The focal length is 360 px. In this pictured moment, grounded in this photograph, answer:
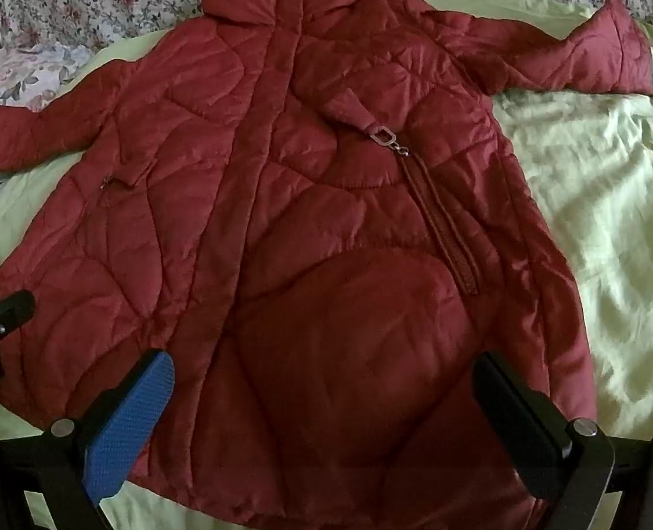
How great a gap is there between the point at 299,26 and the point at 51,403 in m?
0.502

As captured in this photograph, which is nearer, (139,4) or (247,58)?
(247,58)

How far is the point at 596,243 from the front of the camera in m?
0.210

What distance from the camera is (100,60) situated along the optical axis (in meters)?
0.498

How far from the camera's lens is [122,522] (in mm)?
188

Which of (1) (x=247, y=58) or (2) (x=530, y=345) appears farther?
(1) (x=247, y=58)

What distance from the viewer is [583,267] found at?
200 millimetres

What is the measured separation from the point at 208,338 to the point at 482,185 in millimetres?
211

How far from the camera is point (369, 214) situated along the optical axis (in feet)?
0.778

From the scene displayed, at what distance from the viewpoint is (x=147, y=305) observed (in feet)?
0.824

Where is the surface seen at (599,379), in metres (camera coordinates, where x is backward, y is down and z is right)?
(-0.157, 0.069, 0.160)

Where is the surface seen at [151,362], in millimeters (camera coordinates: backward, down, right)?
(-97, 30, -53)

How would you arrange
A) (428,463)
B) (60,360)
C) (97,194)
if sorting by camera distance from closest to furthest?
1. (428,463)
2. (60,360)
3. (97,194)

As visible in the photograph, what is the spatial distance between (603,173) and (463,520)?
303 millimetres

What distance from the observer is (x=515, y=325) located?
0.497 ft

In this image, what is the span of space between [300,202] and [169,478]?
0.212m

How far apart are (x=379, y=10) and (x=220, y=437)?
461 mm

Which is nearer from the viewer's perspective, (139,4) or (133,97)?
(133,97)

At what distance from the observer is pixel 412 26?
0.321m

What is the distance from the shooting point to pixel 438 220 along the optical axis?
0.724 ft

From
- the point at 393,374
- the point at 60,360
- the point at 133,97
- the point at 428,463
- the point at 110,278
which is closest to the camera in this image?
the point at 428,463

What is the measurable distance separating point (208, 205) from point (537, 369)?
263 mm

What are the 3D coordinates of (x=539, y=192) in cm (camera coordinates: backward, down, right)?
(-25.2, -5.7, 17.5)
